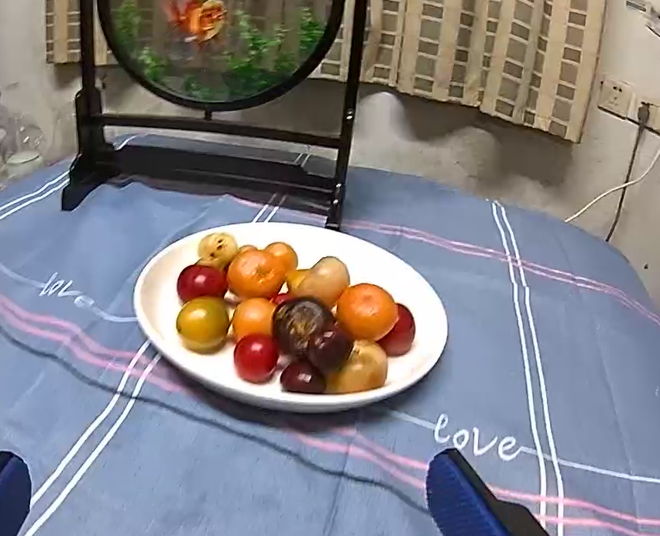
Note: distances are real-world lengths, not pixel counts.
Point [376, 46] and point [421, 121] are 22 cm apart.
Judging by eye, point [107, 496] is 23 cm from the camera.
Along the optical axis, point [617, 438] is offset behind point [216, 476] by 7 cm.
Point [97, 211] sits 51 cm from the camera.
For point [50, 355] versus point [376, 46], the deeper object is point [376, 46].
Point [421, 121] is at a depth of 114 cm.
